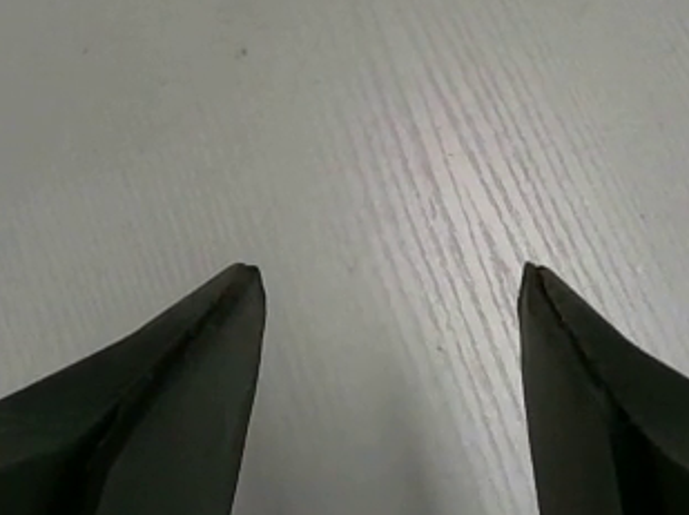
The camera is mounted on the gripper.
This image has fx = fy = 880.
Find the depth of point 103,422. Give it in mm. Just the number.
86

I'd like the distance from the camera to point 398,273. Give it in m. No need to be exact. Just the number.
0.28

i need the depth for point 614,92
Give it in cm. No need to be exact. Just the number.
28

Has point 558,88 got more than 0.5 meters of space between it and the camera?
no

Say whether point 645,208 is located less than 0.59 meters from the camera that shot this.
yes

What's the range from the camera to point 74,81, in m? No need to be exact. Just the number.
0.30

